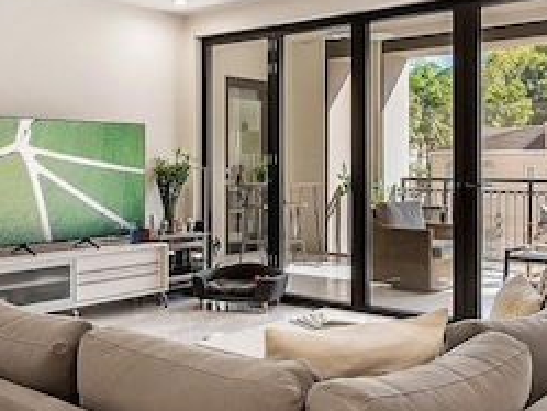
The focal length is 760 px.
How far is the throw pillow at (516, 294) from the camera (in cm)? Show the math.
Endpoints: (493, 298), (541, 298)
Actual size ≈ 18.4 cm
Size in the image = 541 − 493 = 48 px
Depth = focal length × actual size / size in the image = 760 × 18.4 / 48 = 291.3 cm
